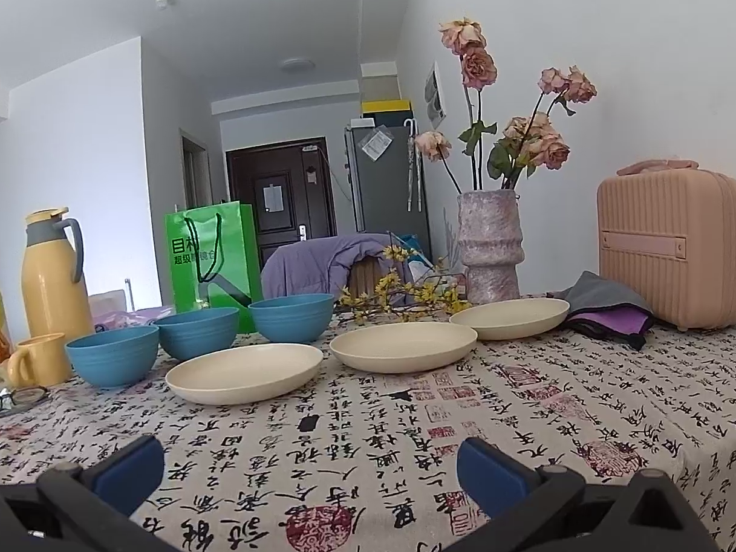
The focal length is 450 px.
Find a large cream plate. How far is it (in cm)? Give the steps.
Position in the image: (258, 367)
Endpoints: (169, 386), (320, 363)
Size in pixels = √((320 − 169)² + (386 − 363)²) = 153 px
Physical size ≈ 18.8 cm
Distance = focal length × physical size ÷ size in pixels = 450 × 18.8 ÷ 153 = 55.3 cm
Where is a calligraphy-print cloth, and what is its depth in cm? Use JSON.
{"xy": [342, 468], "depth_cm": 31.8}
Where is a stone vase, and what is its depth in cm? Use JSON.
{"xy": [490, 234], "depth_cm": 79.2}
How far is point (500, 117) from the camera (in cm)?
145.9
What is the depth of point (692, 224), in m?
0.429
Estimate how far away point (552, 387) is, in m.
0.404
